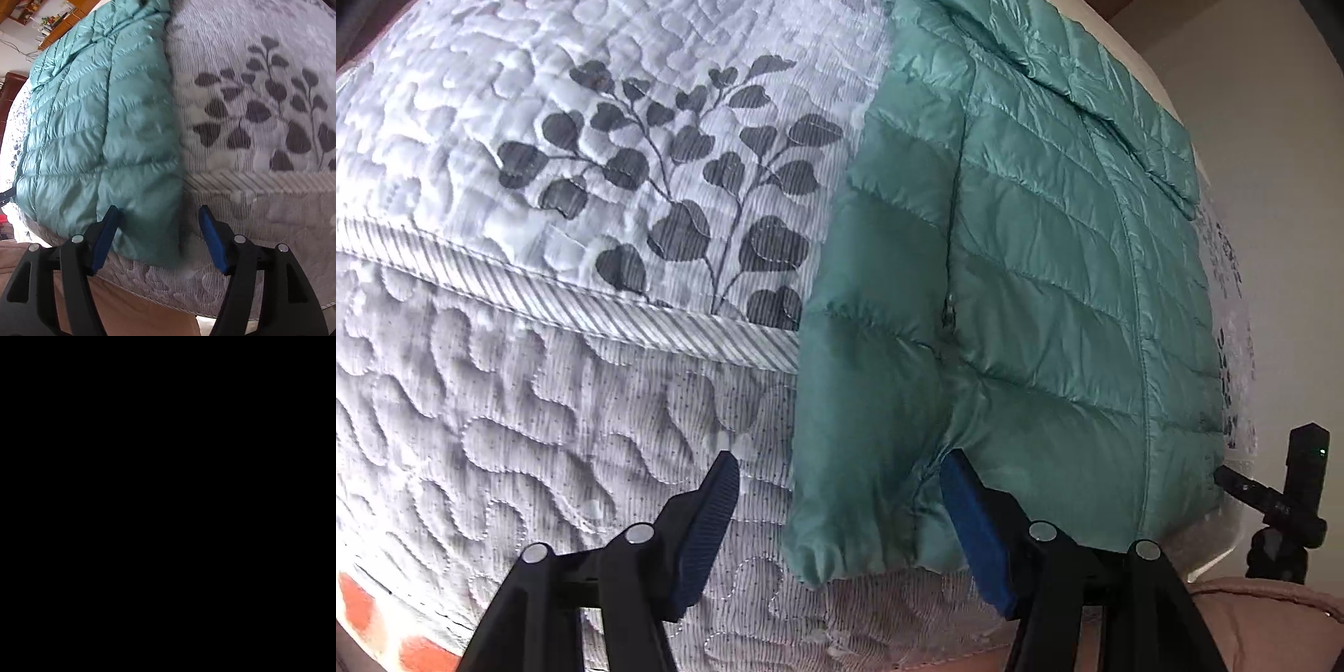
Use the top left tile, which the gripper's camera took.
- How far is the spot at pixel (109, 96) from me, looking through this camera, in centimeters?
= 16.1
- what depth is the spot at pixel (91, 251) at
(in centimeters)
= 6.7
- Depth to the spot at pixel (111, 171), please. (in centimeters)
= 14.2
- Need to know if the spot at pixel (219, 244) is further from the camera than the spot at pixel (194, 148).
= No.
